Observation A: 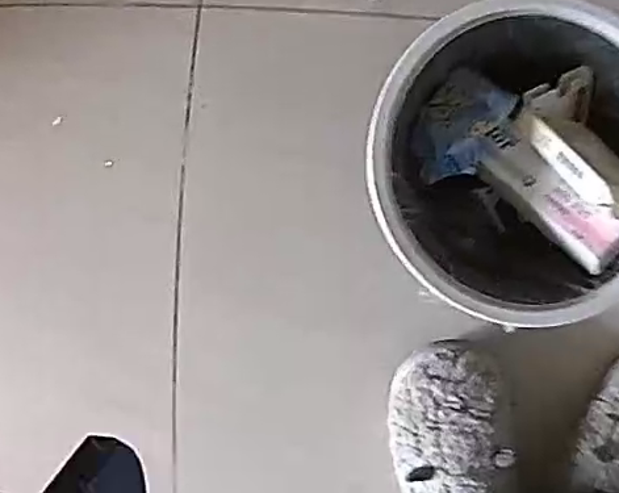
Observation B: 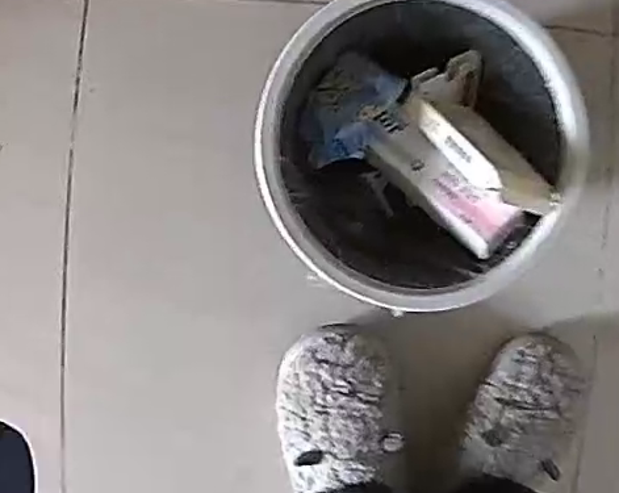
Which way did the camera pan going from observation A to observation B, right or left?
right

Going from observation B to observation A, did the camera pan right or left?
left

